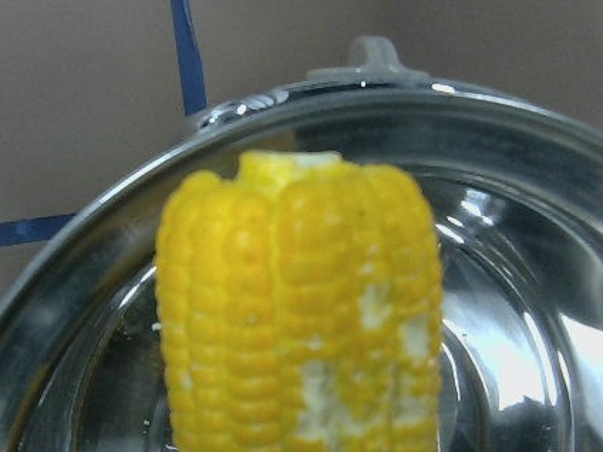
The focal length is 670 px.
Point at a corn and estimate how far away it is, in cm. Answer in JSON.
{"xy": [300, 269], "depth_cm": 10.4}
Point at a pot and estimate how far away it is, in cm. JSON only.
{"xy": [569, 238], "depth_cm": 20.8}
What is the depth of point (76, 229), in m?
0.166
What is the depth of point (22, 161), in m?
0.293
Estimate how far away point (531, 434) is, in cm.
25.9
